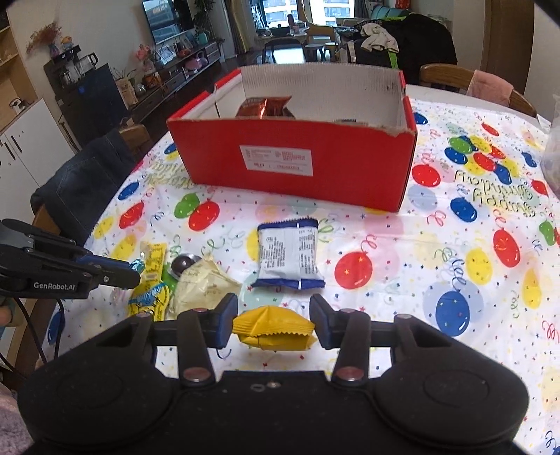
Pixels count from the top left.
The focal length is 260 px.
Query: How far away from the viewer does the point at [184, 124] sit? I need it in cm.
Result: 26.9 centimetres
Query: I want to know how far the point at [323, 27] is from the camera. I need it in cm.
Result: 320.5 centimetres
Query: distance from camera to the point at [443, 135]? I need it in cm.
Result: 35.7 centimetres
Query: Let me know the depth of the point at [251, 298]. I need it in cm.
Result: 24.0 centimetres
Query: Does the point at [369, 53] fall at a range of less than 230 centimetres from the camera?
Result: yes
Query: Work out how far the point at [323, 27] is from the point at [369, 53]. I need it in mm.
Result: 2827 millimetres
